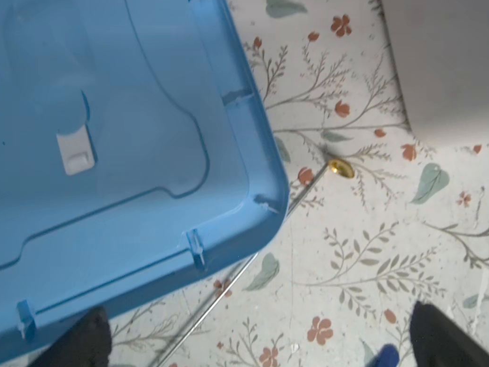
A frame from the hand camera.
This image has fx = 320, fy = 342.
The gap from the gripper tips to the blue lid at pixel (55, 149) is around 17.9 centimetres.
